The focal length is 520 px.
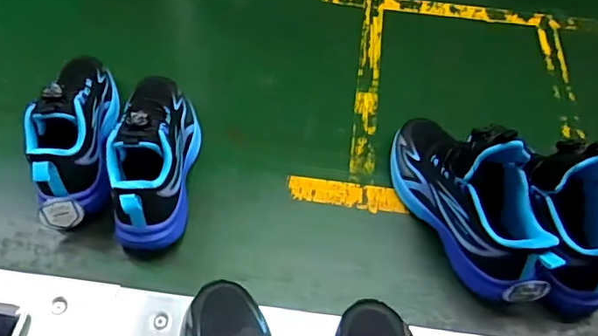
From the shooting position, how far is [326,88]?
786 mm

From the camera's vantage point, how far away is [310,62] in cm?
82.5

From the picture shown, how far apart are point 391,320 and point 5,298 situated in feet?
1.301

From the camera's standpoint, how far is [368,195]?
66.4 cm

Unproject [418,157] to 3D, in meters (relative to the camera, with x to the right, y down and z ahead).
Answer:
(0.147, -0.013, 0.641)

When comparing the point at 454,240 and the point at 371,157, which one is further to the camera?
the point at 371,157

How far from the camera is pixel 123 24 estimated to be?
3.626ft

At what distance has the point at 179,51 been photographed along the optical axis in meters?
1.129

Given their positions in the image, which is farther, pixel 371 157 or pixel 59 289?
pixel 371 157

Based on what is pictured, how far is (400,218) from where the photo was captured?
647 mm

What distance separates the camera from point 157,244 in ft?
1.921

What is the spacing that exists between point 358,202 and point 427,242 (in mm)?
99

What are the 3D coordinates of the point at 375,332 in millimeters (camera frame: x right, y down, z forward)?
(69, 149, 471)

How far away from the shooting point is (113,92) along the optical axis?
0.720 m

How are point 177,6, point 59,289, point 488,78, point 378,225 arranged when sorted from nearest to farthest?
point 59,289 < point 378,225 < point 488,78 < point 177,6

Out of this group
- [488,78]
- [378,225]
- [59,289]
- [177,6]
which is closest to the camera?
[59,289]

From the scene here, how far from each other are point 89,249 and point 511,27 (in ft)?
2.394

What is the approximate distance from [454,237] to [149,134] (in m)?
0.355

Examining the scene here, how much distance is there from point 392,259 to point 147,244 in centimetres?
28.0

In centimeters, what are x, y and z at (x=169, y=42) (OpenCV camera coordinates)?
(-28.1, -27.2, 112.6)

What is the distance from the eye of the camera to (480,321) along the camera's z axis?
22.37 inches

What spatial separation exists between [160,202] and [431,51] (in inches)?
20.11

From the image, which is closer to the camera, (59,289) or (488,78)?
(59,289)
